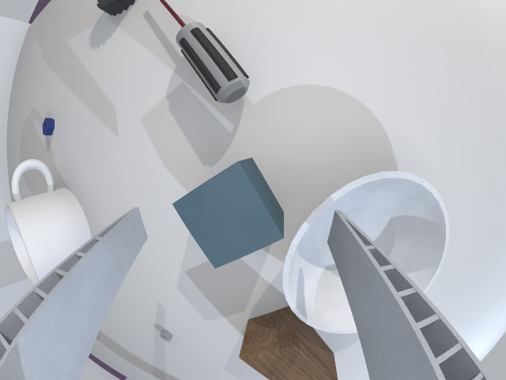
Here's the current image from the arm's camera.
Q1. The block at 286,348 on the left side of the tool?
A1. nope

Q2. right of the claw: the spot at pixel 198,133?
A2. nope

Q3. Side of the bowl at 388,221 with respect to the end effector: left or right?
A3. right

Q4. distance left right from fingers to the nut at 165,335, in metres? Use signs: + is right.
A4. -0.085

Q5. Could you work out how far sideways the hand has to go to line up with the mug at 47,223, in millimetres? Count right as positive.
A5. -172

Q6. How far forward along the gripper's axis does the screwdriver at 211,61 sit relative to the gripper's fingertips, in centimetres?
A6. 3.8

